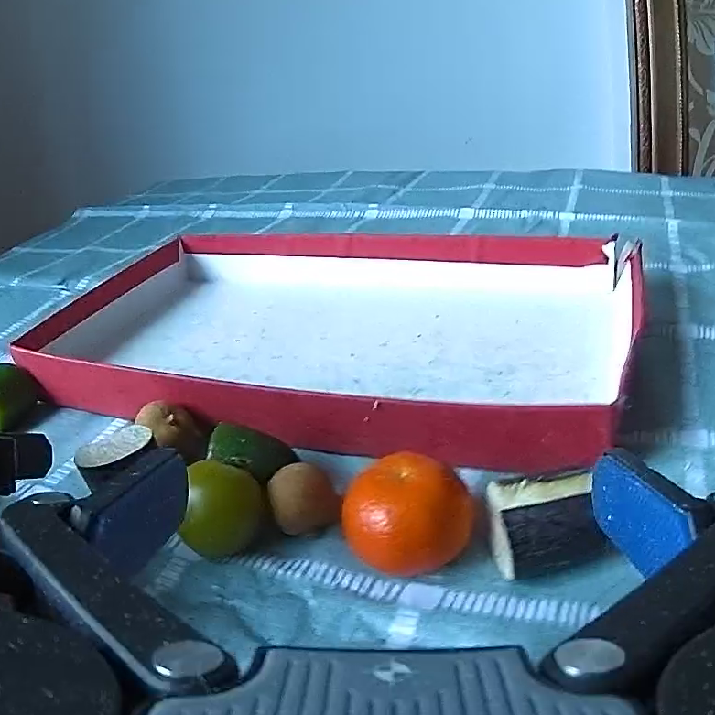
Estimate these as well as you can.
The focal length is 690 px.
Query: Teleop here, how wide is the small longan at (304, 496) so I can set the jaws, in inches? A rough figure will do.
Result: About 1 inch.
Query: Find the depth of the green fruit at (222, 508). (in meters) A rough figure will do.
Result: About 0.22 meters.
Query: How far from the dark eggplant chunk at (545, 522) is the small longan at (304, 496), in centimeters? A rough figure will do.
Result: About 9 centimeters.
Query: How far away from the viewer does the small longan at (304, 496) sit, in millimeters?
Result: About 235 millimeters.
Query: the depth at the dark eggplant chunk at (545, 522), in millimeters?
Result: About 199 millimeters.
